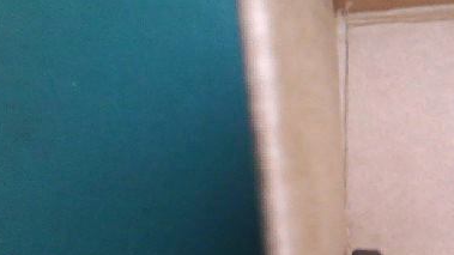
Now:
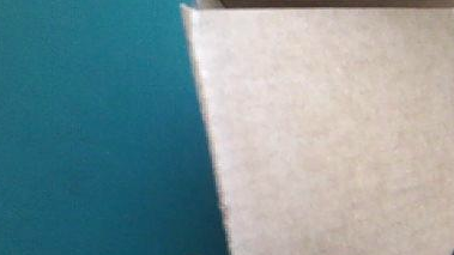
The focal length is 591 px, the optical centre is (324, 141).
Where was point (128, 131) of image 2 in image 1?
[97, 32]
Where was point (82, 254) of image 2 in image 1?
[12, 212]
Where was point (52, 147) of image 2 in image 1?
out of view
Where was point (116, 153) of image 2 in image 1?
[76, 65]
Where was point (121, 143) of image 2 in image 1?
[84, 49]
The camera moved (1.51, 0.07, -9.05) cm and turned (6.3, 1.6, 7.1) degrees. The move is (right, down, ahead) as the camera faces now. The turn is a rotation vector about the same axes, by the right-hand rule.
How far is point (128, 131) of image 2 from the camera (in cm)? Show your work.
Same point in image 1: (97, 32)
Lens distortion: small
Without the rotation = (97, 32) rotated by (-6.3, -1.6, -7.1) degrees = (73, 127)
Parallax in x = 73 − 128 = -55 px
Pixels from centre = 73 − 324 = -251 px
Depth = (focal length × move right − pixels from centre × move ahead) / parallax = (591 × 1.51 − (-251) × (-9.05)) / (-55) = (892.41 − 2271.55) / (-55) = -1379.14 / (-55) = 25.1 cm
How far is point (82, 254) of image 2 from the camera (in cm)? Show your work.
Same point in image 1: (12, 212)
Lens distortion: small
Without the rotation = (12, 212) rotated by (-6.3, -1.6, -7.1) degrees = (-1, 322)
Parallax in x = -1 − 82 = -83 px
Pixels from centre = -1 − 324 = -325 px
Depth = (focal length × move right − pixels from centre × move ahead) / parallax = (591 × 1.51 − (-325) × (-9.05)) / (-83) = (892.41 − 2941.25) / (-83) = -2048.84 / (-83) = 24.7 cm
